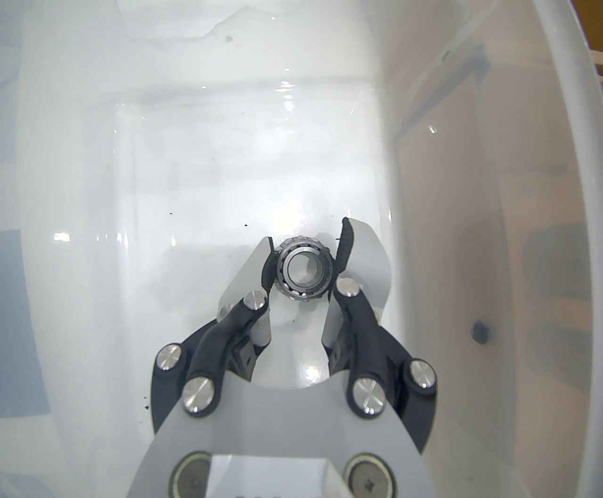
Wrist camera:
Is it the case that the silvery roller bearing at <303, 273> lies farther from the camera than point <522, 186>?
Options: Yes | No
Yes
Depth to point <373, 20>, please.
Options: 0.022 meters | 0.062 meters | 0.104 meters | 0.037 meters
0.104 meters
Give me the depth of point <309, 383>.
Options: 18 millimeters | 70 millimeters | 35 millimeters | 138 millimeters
138 millimeters
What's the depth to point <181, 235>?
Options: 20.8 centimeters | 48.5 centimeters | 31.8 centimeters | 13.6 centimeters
13.6 centimeters
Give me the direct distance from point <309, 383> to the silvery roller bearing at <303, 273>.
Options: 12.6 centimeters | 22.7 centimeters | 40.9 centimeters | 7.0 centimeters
7.0 centimeters
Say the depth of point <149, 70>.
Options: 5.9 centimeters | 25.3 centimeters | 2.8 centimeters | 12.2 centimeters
12.2 centimeters
